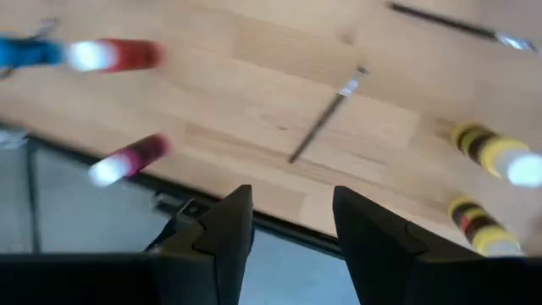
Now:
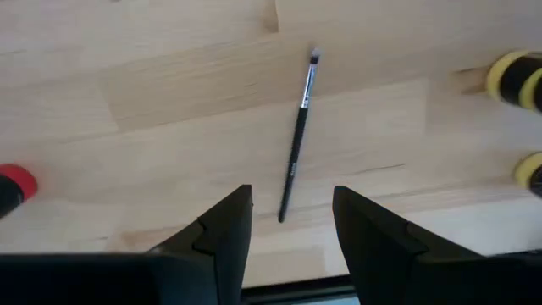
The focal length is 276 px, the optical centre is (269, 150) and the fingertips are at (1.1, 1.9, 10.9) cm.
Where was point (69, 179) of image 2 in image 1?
[180, 69]
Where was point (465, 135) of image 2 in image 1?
[427, 161]
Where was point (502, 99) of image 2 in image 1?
[457, 148]
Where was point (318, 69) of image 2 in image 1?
[364, 78]
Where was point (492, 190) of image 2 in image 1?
[429, 209]
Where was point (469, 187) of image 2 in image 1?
[416, 200]
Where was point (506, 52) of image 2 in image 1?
[470, 119]
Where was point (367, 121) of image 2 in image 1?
[376, 123]
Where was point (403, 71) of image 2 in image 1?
[408, 102]
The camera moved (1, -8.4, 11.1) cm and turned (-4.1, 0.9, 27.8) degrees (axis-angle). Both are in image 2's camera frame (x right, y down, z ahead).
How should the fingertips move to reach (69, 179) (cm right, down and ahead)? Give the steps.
In image 1: (180, 69)
Lens distortion: small
Corrected for the turn = (180, 69) rotated by (4.1, -0.9, -27.8) degrees = (141, 101)
Disparity in y = 101 − 179 = -78 px
Pixels from centre = 101 − 150 = -49 px
Depth = (focal length × move down − pixels from centre × move ahead) / disparity = (276 × (-8.4) − (-49) × 11.1) / (-78) = (-2318.4 − (-543.9)) / (-78) = -1774.5 / (-78) = 22.8 cm
Right of the camera ≈ -16.8 cm
Down from the camera ≈ 2.4 cm
From the fingertips = (right, down, depth) − fingertips = (-16.8, 2.4, 22.8) − (1.1, 1.9, 10.9) = (-17.9, 0.5, 11.9) cm
Would closing now pinch that exact spot? no
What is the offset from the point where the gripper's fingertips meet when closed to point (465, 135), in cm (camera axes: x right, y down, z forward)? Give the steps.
In image 1: (427, 161)
Lens distortion: small
Corrected for the turn = (427, 161) rotated by (4.1, -0.9, -27.8) degrees = (405, 68)
Disparity in y = 68 − 135 = -67 px
Pixels from centre = 68 − 150 = -82 px
Depth = (focal length × move down − pixels from centre × move ahead) / disparity = (276 × (-8.4) − (-82) × 11.1) / (-67) = (-2318.4 − (-910.2)) / (-67) = -1408.2 / (-67) = 21.0 cm
Right of the camera ≈ 15.1 cm
Down from the camera ≈ -1.1 cm
From the fingertips = (right, down, depth) − fingertips = (15.1, -1.1, 21.0) − (1.1, 1.9, 10.9) = (14.0, -3.0, 10.1) cm
Would closing now pinch that exact spot? no
